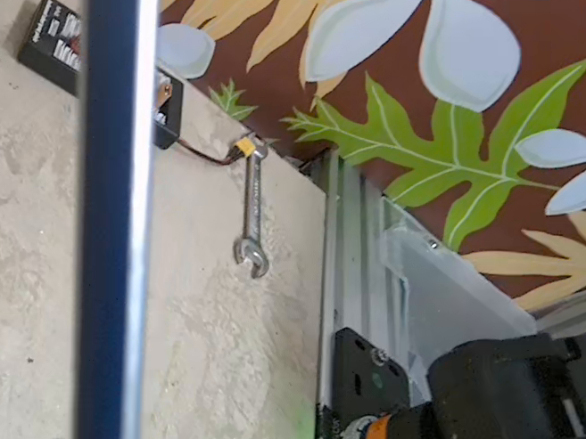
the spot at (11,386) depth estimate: 30.3 cm
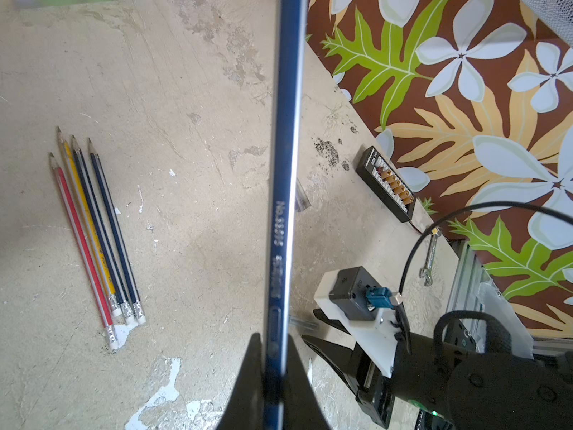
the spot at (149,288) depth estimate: 23.6 cm
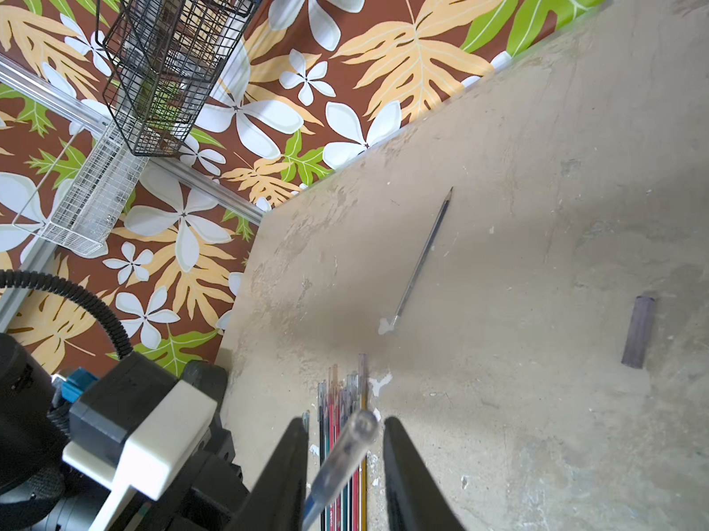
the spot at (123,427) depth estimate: 11.2 cm
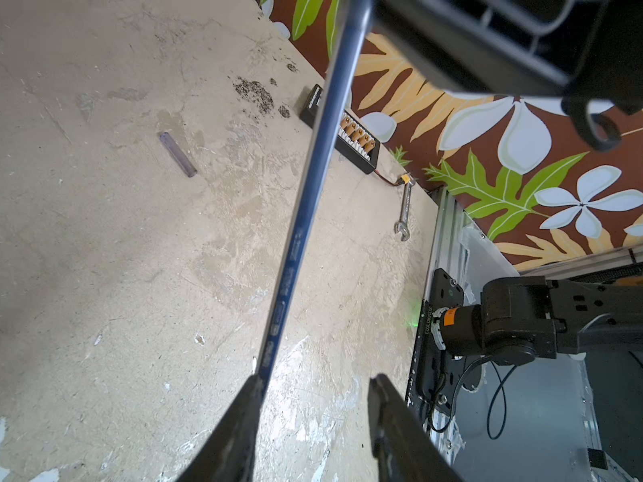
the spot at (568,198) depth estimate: 50.5 cm
